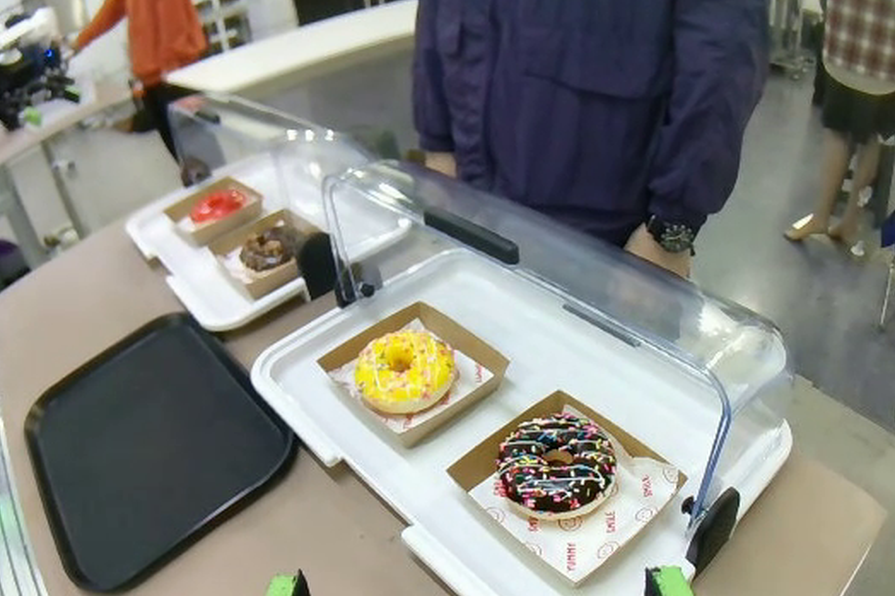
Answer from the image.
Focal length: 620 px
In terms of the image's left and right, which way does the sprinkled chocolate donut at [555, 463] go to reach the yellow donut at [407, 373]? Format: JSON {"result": "left"}
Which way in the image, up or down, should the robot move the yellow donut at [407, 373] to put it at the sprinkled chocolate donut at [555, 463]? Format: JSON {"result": "down"}
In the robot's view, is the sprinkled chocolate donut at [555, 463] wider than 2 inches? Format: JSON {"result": true}
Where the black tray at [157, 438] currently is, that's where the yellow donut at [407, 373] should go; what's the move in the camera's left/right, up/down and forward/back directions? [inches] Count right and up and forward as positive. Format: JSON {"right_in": -10.6, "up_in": -2.5, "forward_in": 0.1}
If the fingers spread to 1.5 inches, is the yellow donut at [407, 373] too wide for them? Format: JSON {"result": true}
